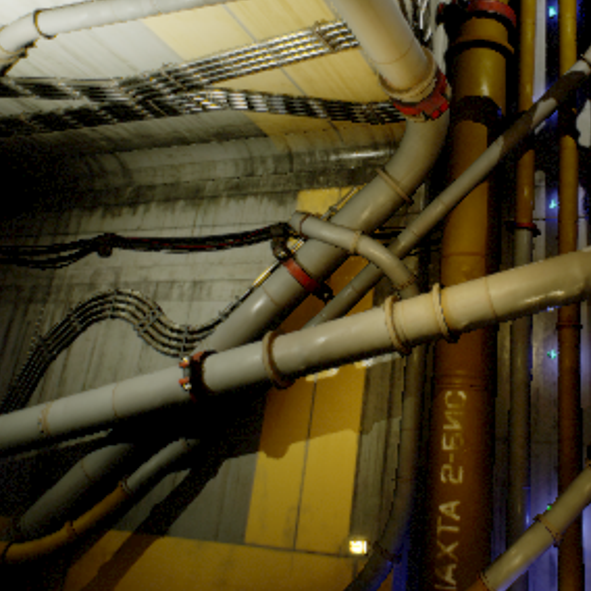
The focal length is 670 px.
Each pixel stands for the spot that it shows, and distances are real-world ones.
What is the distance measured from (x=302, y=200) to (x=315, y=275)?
1598 millimetres

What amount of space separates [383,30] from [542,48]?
4.00m

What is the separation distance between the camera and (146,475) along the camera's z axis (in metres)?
8.52

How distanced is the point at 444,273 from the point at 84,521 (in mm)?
4985

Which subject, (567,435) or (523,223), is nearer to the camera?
(567,435)

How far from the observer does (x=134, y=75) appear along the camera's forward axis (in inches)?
326

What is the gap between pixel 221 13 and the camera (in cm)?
691

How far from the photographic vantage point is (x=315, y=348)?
726 cm

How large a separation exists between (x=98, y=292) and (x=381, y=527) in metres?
5.48

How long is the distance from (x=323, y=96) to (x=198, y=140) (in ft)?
8.18

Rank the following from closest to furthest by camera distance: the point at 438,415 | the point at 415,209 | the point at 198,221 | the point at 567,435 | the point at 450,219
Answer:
the point at 567,435, the point at 438,415, the point at 450,219, the point at 415,209, the point at 198,221

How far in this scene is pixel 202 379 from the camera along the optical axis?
7.85 metres

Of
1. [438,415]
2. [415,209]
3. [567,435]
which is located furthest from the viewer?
[415,209]

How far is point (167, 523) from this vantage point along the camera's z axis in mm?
9018

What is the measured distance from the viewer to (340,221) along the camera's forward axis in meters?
8.10

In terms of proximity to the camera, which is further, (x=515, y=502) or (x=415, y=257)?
(x=415, y=257)

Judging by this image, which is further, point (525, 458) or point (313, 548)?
point (313, 548)

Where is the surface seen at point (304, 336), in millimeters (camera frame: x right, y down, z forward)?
(151, 406, 7375)

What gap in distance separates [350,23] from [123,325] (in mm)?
5998

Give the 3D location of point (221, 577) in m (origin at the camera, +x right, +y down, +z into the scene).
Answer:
(-0.74, 3.18, 8.46)

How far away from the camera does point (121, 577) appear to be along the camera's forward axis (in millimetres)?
9132

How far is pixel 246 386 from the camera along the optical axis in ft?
25.3

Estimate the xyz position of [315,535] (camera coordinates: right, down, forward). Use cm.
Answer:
(30, 266, 801)
